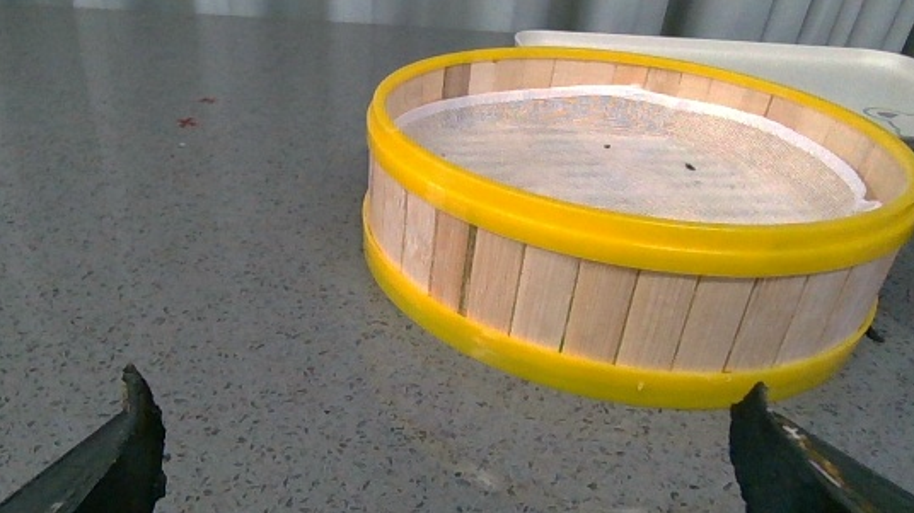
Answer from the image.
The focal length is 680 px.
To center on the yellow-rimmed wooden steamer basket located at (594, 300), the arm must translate right.
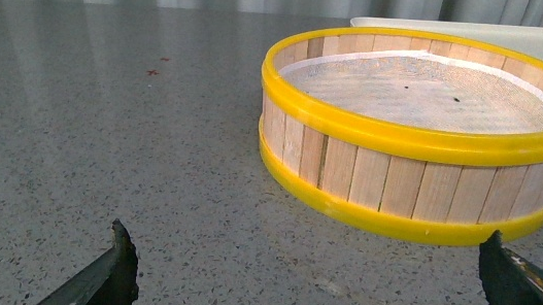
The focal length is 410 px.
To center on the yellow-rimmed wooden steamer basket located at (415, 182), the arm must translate right.
